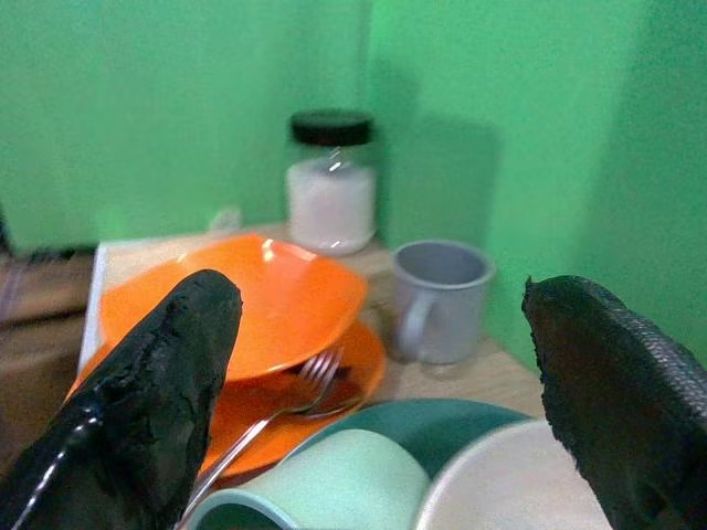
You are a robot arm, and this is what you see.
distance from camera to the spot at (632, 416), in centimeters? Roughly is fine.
6 cm

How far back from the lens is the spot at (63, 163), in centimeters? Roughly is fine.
49 cm

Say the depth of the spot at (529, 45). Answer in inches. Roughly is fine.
12 in

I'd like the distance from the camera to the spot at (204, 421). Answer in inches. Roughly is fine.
3 in

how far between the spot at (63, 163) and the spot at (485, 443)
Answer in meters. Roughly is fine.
0.52 m

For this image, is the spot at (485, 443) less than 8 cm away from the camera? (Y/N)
N

